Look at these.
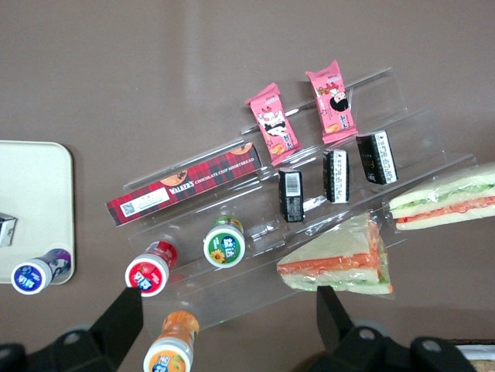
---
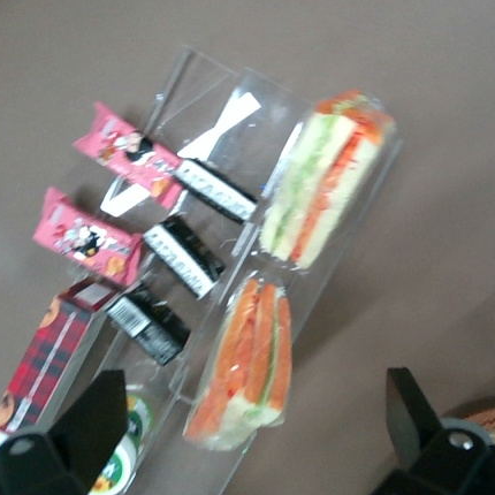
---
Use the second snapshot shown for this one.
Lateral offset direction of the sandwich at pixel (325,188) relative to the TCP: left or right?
right
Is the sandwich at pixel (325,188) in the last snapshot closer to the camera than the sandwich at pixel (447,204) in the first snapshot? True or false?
true
